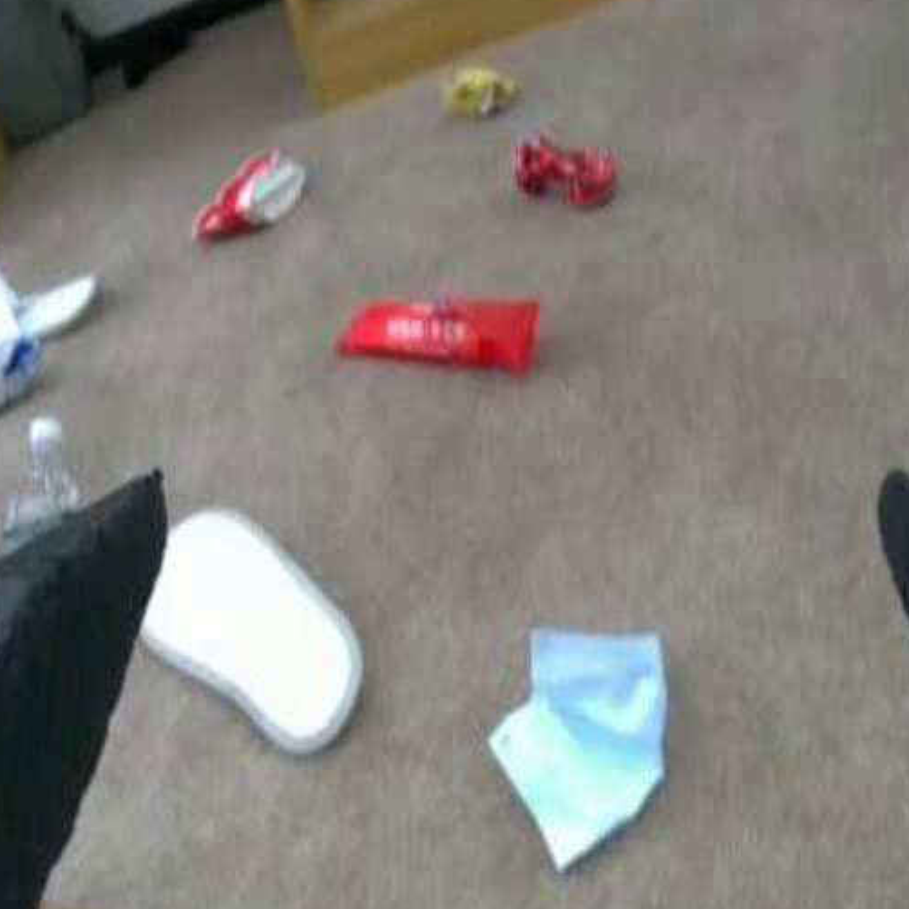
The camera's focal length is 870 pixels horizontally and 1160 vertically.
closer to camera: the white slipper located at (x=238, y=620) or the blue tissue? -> the blue tissue
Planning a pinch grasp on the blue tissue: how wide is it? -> 105mm
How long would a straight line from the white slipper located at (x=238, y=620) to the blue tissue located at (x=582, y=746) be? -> 291mm
